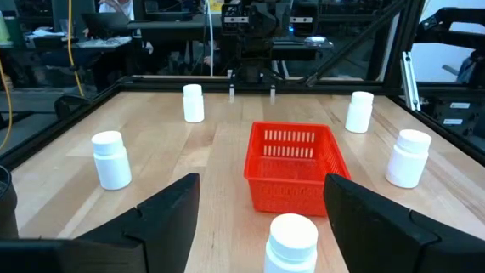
whats the distance gripper tips -> the red basket seen at <293, 151>
Answer:
0.340 metres
